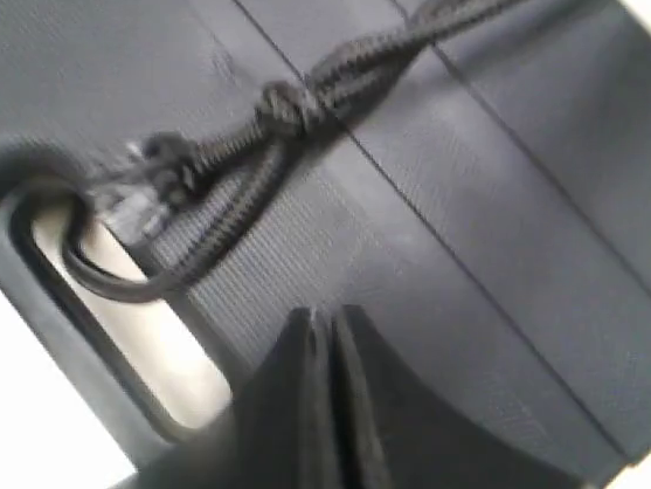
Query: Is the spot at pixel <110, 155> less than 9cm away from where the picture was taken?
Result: no
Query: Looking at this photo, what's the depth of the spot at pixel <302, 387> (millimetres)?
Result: approximately 83mm
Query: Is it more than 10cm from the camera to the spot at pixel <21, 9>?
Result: yes
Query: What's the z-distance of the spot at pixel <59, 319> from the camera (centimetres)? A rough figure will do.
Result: approximately 16cm
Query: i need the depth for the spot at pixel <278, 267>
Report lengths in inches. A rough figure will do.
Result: approximately 6in
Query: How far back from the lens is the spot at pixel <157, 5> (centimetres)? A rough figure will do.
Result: approximately 17cm
